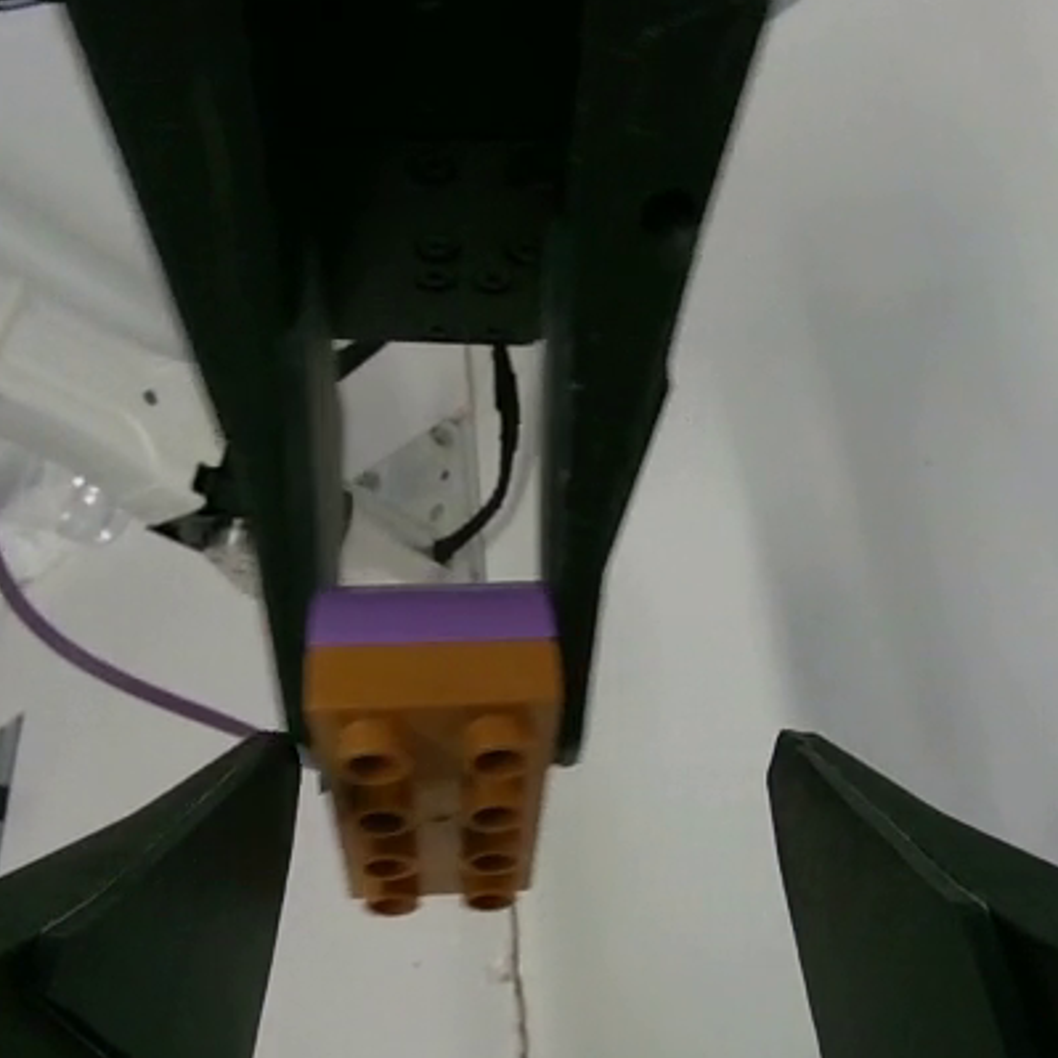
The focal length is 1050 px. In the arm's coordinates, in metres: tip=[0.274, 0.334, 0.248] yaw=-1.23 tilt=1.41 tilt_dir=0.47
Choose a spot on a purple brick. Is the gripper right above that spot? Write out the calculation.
Purple brick: at (369, 613)
Going straight down, the gripper lands at: (532, 758)
Gap right in the image ≈ -0.005 m
Gap up in the image ≈ 0.013 m
Image right, in the arm's axes = (cos(yaw), sin(yaw)) = (cos(-1.23), sin(-1.23)) = (0.334, -0.942)
Image up, in the arm's axes = (-sin(yaw), cos(yaw)) = (0.942, 0.334)
Move = gap right · image right + gap up · image up = -0.005 · (0.334, -0.942) + 0.013 · (0.942, 0.334) = (0.011, 0.009) m
Goal = tip + move = (0.274, 0.334) + (0.011, 0.009) = (0.285, 0.343) m
Length of the move = √(0.011² + 0.009²) = 0.014 m
Lined up (within 0.02 m)? 0.014 < 0.02, so yes
